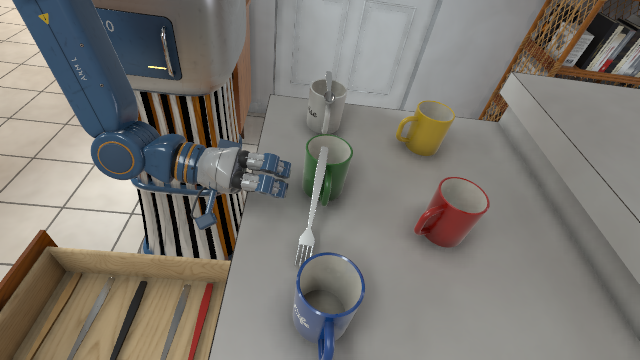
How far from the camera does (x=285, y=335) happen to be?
41.5 centimetres

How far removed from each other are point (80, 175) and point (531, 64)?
249.4cm

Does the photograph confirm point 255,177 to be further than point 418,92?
No

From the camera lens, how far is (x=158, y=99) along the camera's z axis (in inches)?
30.07

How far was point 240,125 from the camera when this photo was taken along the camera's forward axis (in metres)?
1.874

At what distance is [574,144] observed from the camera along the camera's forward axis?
0.584 m

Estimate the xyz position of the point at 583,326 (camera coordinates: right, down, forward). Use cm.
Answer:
(39.0, 21.7, 47.8)

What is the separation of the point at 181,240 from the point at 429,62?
1724mm

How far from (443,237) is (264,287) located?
11.58 inches

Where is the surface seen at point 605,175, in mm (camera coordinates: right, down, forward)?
(469, -7, 529)

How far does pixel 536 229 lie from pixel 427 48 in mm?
1606

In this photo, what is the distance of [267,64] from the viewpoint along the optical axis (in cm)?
201.1

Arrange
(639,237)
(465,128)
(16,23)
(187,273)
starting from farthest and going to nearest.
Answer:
(16,23), (465,128), (187,273), (639,237)

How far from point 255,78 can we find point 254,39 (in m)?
0.250

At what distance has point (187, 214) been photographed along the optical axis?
1.056 metres

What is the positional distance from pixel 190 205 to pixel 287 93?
1406mm

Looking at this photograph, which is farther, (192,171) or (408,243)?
(408,243)

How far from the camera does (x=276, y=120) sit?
737 millimetres

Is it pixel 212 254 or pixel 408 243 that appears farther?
pixel 212 254

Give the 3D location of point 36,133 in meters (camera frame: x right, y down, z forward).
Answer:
(-1.616, -0.265, 1.838)

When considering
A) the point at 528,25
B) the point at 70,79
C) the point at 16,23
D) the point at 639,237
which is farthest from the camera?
the point at 16,23

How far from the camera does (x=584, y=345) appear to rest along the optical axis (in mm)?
457

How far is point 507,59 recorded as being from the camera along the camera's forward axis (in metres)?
1.967
